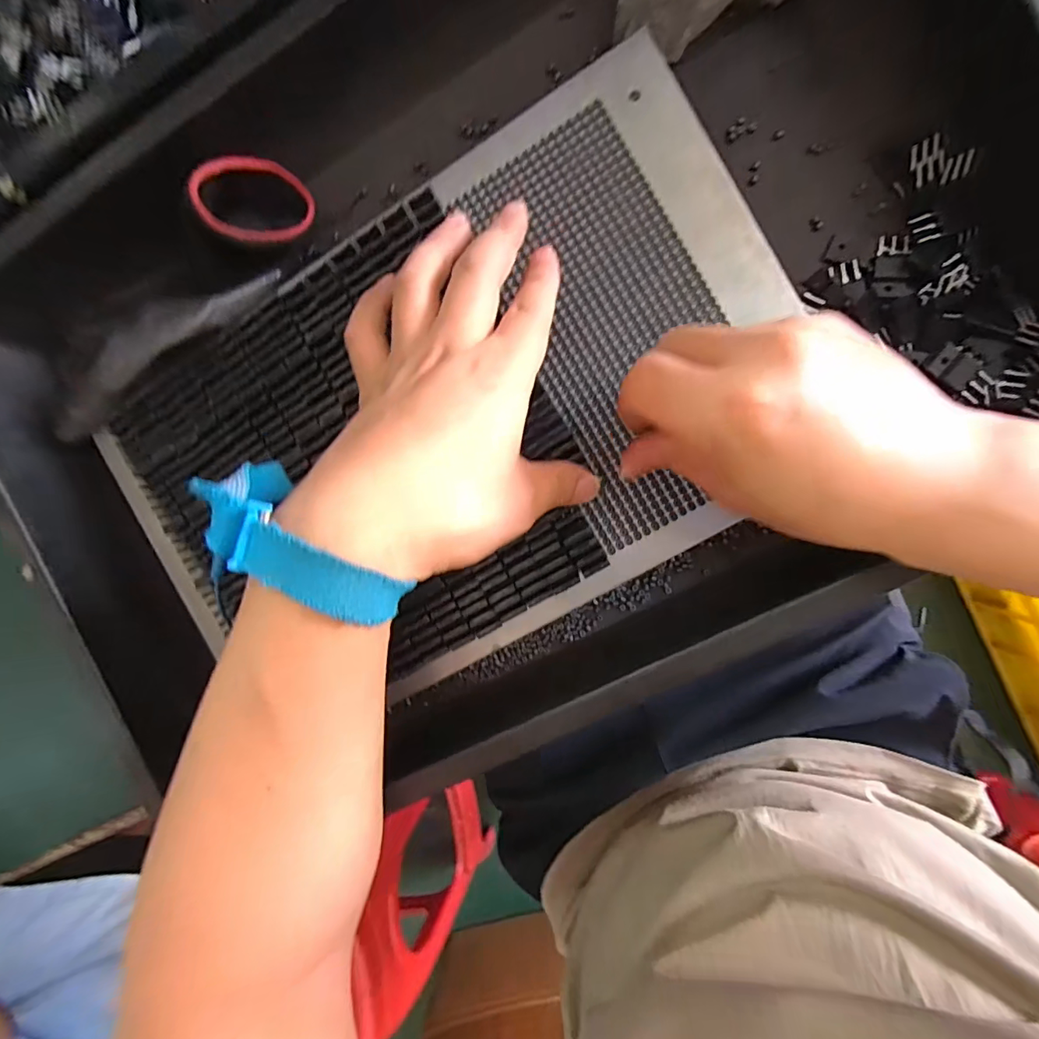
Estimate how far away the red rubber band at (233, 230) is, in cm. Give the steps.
Edge pixels: (188, 201), (315, 201)
Actual size ≈ 7.2 cm
Size in pixels = 315 - 188 = 127 px
Focal length ≈ 480 px
Depth = focal length × actual size / size in pixels = 480 × 7.2 / 127 = 27.2 cm
